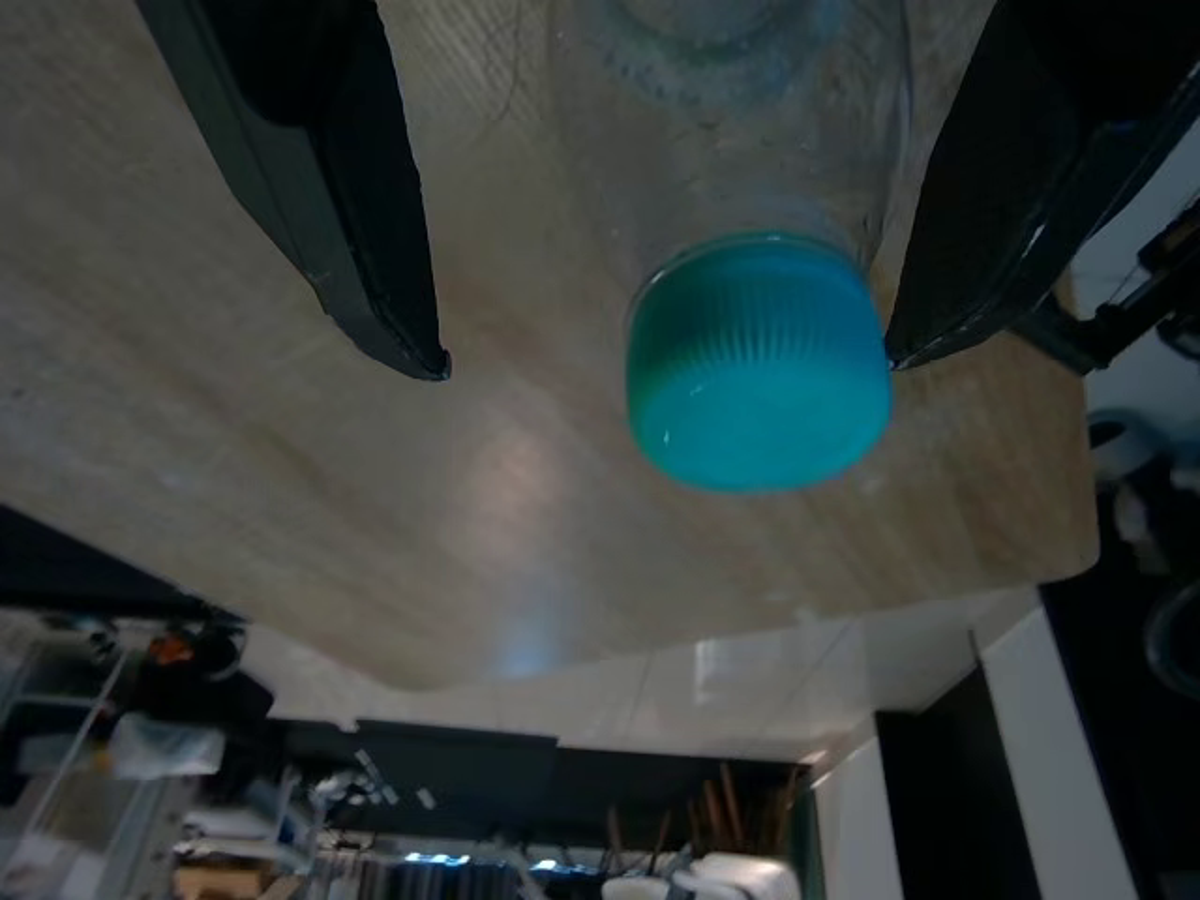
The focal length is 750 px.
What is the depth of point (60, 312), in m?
0.375
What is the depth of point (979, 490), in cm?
45.3
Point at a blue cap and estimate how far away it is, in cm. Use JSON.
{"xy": [760, 362], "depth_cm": 8.1}
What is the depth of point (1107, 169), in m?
0.068
